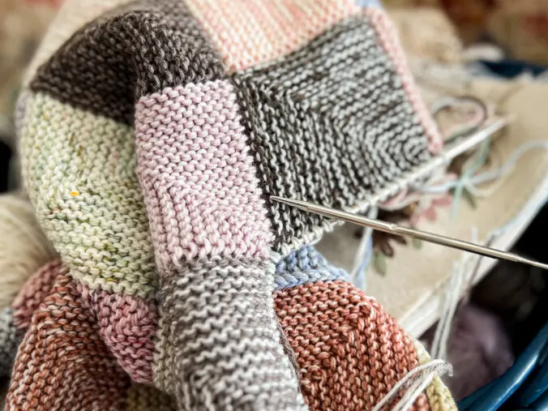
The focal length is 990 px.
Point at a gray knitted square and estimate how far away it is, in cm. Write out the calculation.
Position in the image: (329, 128)
Opposite edges: (297, 246), (360, 15)
Apparent size = √((360 − 297)² + (246 − 15)²) = 239 px
Physical size ≈ 9.3 cm
Depth = focal length × physical size ÷ apparent size = 990 × 9.3 ÷ 239 = 38.5 cm
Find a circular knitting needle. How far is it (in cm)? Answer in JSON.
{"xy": [422, 235], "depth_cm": 36.3}
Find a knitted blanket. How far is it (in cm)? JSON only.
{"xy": [224, 271], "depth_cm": 33.7}
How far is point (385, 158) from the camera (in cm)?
39.2
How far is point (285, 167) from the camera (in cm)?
36.7
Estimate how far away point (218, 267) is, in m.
0.338
